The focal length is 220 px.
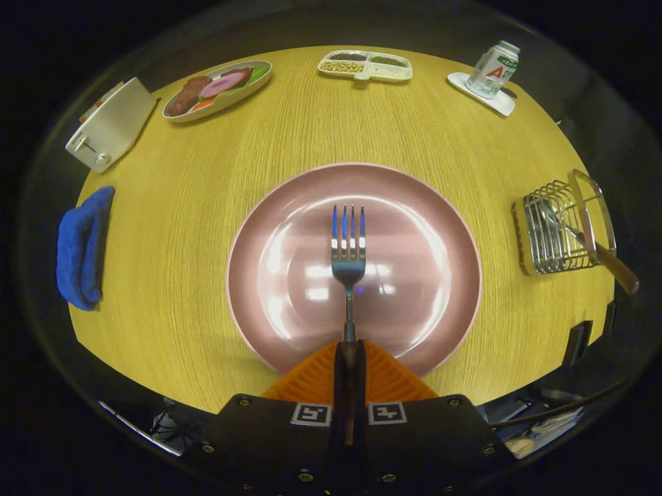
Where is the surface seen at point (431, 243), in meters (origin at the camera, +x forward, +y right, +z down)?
(0.170, 0.082, -0.005)

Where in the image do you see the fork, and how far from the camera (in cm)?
[348,257], 15.6 cm

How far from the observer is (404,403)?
61 mm

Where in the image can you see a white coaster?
[506, 102]

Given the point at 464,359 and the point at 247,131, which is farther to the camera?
the point at 247,131

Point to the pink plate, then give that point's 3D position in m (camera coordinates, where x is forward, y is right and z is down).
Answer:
(430, 207), at (0.170, 0.082, -0.039)

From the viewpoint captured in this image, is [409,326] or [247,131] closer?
[409,326]

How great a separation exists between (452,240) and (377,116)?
0.187 meters

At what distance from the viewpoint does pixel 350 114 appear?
217mm

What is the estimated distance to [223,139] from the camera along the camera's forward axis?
209 mm

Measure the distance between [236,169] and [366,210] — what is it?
0.459 feet

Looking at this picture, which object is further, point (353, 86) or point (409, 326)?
point (353, 86)

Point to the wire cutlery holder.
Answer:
(545, 238)

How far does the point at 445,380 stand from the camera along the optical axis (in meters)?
0.145

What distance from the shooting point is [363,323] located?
0.518 feet

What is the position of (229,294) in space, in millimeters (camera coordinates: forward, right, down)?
(134, -68, 35)

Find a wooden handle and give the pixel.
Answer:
(614, 266)

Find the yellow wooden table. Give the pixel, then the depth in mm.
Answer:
(183, 226), 184 mm

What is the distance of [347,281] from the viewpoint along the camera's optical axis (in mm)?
151

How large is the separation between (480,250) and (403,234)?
0.085 metres

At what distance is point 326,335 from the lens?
15.3cm

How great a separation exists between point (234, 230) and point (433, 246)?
16.9 centimetres

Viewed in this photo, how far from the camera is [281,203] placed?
164mm
